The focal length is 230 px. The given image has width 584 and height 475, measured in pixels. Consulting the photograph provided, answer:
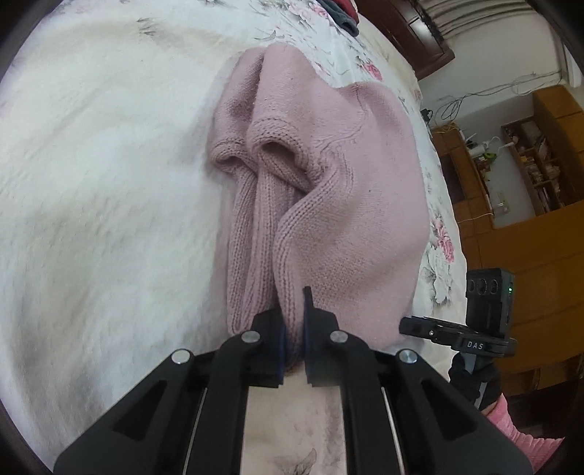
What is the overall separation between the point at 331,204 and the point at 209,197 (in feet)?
0.210

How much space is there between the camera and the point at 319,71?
0.267 m

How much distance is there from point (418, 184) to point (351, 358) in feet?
0.699

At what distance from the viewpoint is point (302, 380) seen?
0.113 metres

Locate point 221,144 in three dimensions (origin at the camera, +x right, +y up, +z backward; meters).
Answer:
(-0.041, 0.054, -0.114)

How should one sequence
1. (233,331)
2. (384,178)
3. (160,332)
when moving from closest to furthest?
(160,332)
(233,331)
(384,178)

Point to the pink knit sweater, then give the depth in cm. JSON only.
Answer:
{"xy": [329, 190], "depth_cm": 11.4}

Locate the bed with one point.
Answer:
(91, 164)

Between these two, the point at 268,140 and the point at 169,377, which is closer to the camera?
the point at 169,377

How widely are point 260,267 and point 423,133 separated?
926mm

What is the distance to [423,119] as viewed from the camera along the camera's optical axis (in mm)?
1457

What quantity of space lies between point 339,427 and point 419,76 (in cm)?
198.7

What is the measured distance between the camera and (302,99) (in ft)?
0.420

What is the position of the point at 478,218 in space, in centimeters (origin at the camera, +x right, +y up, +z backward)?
(149.4, 17.8, -134.6)

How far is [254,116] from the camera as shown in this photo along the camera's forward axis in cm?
10.6

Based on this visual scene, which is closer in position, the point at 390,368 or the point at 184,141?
the point at 390,368

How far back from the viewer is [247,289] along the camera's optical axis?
0.104 metres

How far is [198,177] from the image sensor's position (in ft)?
0.357

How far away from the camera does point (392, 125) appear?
0.631 feet
